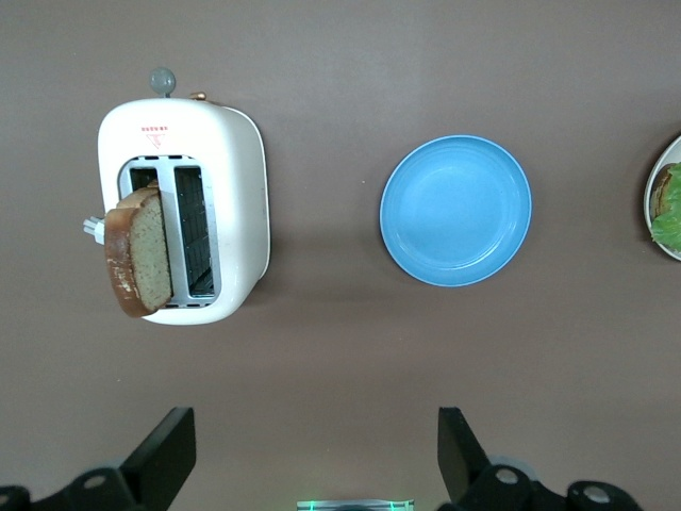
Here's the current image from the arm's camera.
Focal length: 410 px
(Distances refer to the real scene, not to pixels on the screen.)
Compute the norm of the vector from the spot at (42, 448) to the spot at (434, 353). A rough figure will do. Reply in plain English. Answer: 64 cm or so.
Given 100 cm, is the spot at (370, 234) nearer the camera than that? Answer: Yes
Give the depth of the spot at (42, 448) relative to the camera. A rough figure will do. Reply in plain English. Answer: Somewhere near 65 cm.
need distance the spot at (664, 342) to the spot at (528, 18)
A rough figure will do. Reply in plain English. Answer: That's roughly 50 cm.
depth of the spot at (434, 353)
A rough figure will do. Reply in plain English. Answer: I'd say 61 cm.
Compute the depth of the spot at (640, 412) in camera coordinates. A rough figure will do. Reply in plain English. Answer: Estimated at 64 cm.
